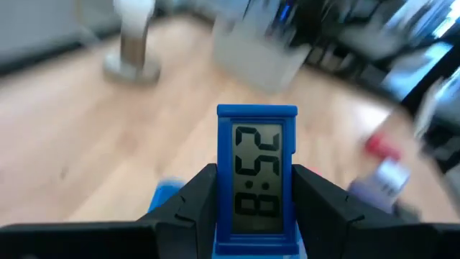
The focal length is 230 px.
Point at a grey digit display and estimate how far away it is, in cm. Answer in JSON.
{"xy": [256, 137], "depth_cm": 9.9}
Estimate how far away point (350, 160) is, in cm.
42.3
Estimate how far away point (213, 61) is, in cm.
54.1
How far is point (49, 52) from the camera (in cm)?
36.7
